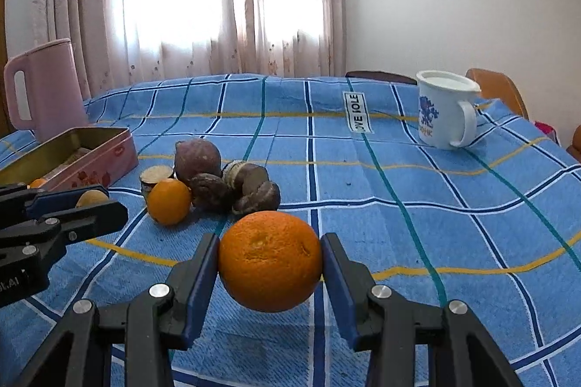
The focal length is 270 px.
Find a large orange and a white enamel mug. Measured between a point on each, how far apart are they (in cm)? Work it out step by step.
Large orange: pixel (270, 264), depth ≈ 9.7 cm
White enamel mug: pixel (448, 96), depth ≈ 27.9 cm
Offset in the image plane ≈ 26.4 cm
Depth offset = 27.9 - 9.7 = 18.2 cm
Total distance = sqrt(offset in the image plane^2 + depth offset^2) = sqrt(26.4^2 + 18.2^2) = 32.1 cm
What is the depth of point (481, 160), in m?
0.270
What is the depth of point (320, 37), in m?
2.019
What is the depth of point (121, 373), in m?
0.098
